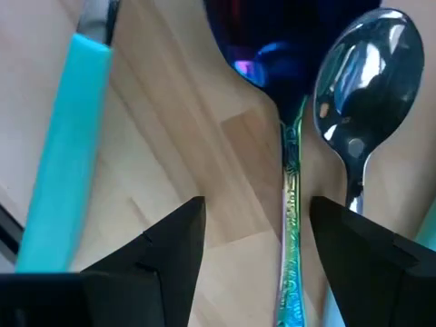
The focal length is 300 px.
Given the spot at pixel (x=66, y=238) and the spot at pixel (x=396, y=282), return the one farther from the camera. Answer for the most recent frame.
The spot at pixel (x=66, y=238)
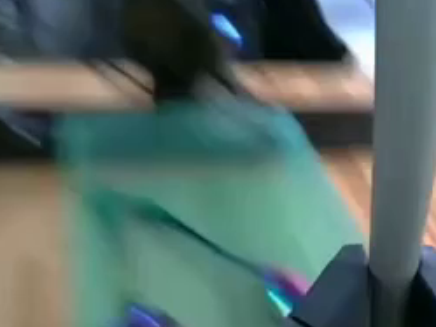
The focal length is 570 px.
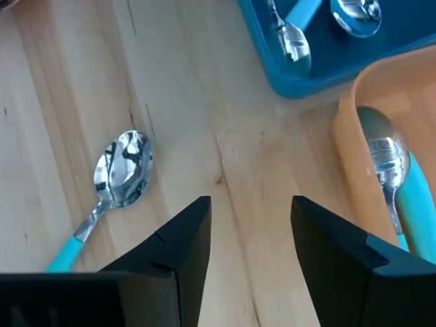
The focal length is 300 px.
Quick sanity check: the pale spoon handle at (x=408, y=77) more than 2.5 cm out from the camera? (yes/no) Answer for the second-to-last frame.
Yes
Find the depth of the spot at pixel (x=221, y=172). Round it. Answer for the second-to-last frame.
About 54 cm
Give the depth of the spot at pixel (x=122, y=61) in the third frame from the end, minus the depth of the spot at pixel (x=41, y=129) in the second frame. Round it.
-47 cm
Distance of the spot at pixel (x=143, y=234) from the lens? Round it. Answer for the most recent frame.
About 21 cm
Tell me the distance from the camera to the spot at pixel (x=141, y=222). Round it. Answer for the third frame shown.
About 21 cm
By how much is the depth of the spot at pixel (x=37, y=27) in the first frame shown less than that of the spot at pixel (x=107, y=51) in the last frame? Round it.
13 cm
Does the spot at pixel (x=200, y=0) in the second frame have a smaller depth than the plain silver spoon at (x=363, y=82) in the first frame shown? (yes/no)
No
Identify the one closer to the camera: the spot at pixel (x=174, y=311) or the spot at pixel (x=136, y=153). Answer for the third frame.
The spot at pixel (x=174, y=311)
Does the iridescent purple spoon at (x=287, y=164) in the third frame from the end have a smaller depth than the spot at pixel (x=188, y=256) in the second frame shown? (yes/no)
Yes
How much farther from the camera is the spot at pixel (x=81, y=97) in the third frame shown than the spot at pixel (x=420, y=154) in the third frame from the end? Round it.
13 cm
